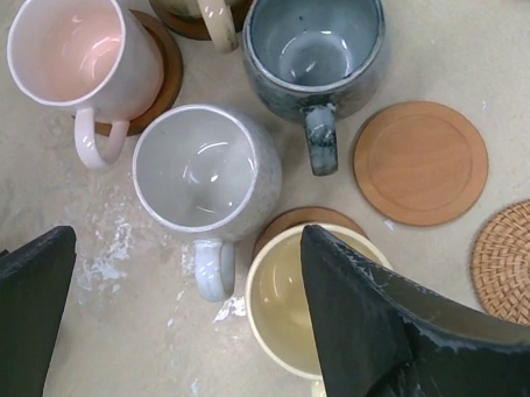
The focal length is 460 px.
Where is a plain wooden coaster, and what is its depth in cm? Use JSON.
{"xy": [419, 155], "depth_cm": 32.3}
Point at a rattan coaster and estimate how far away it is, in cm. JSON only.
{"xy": [525, 249], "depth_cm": 29.9}
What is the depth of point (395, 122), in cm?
33.0
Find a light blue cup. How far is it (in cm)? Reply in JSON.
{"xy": [313, 34], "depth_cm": 34.0}
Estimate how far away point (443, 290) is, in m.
0.314
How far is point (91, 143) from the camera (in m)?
0.295
